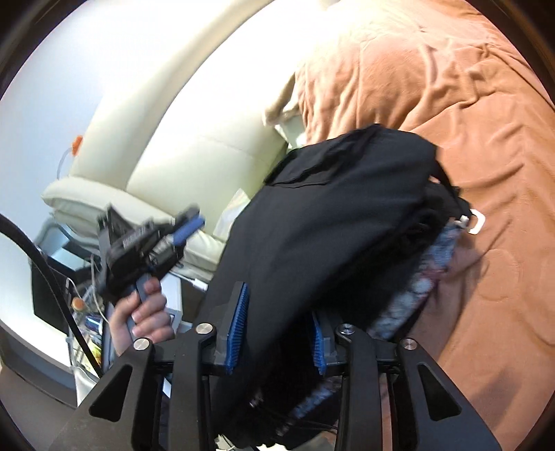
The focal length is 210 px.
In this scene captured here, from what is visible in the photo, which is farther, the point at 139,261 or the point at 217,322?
the point at 139,261

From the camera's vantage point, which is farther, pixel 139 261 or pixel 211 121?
pixel 211 121

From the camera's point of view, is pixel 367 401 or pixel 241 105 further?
pixel 241 105

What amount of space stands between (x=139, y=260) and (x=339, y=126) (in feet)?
1.074

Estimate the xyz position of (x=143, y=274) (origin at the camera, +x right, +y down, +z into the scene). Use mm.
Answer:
(-136, 49, 191)

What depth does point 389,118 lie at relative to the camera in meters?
0.266

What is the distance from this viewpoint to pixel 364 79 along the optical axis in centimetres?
25.6

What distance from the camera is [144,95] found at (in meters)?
0.512

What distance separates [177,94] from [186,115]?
0.093 meters

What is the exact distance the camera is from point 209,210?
670 mm

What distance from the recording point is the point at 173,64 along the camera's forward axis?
50.7 centimetres

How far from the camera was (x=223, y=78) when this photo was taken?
1.892ft

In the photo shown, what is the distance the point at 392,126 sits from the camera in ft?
0.890

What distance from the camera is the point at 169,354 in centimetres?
6.3

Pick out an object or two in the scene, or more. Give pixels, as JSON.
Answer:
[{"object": "orange blanket", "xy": [451, 104]}, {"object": "cluttered bedside stand", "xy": [90, 312]}, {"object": "black pants", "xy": [329, 236]}]

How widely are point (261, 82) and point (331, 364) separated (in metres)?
0.746

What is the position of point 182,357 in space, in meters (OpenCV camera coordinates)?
(-0.032, 0.043, 0.059)

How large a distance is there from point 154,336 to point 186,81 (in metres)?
0.719
